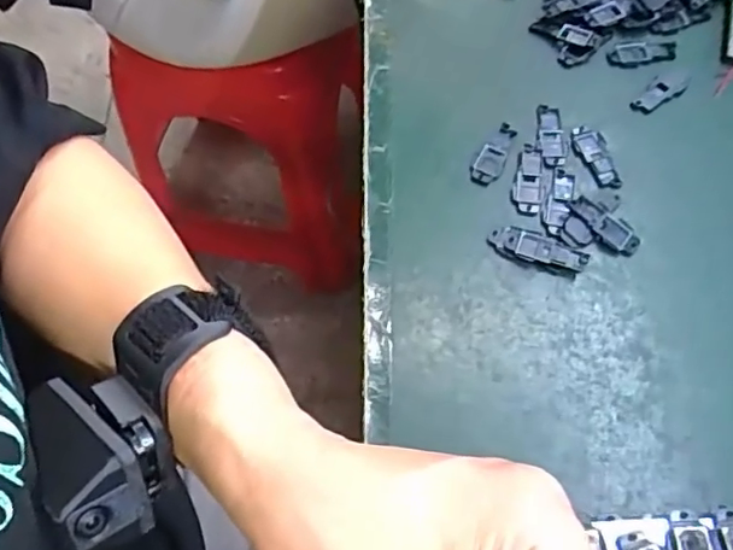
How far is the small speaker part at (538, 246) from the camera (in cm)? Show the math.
Opposite edges: (488, 235), (587, 264)
Actual span ≈ 5.2 cm
Span in pixels = √((587 - 488)² + (264 - 235)²) = 103 px
Focal length ≈ 690 px
Distance from the camera = focal length · actual span / span in pixels = 690 · 5.2 / 103 = 34.8 cm
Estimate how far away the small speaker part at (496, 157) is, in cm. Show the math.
Opposite edges: (510, 124), (472, 181)
Actual span ≈ 3.7 cm
Span in pixels = √((510 - 472)² + (181 - 124)²) = 69 px
Distance from the camera = focal length · actual span / span in pixels = 690 · 3.7 / 69 = 37.0 cm
